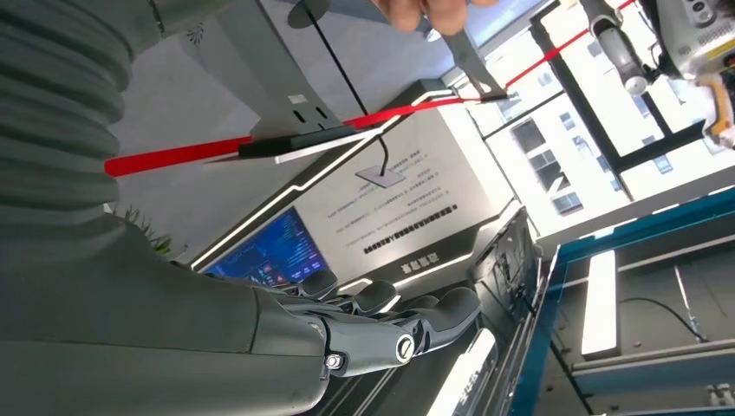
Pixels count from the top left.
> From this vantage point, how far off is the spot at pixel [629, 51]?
about 149.4 cm
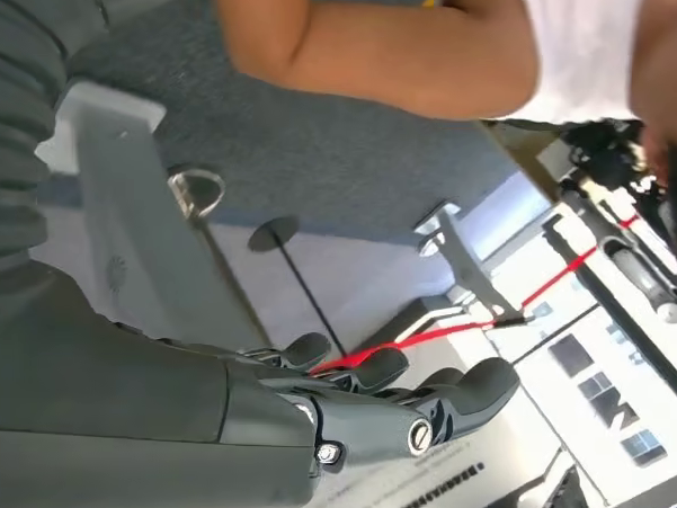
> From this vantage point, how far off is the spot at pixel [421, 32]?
about 48.9 cm
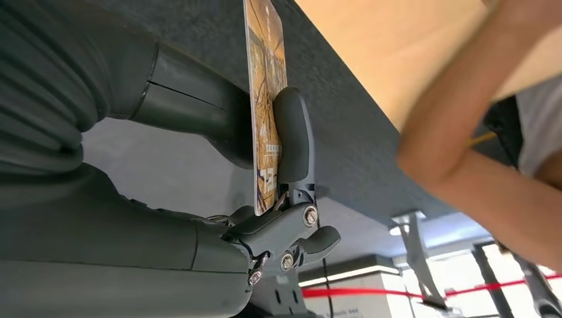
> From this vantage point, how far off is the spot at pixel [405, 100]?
about 41.8 cm
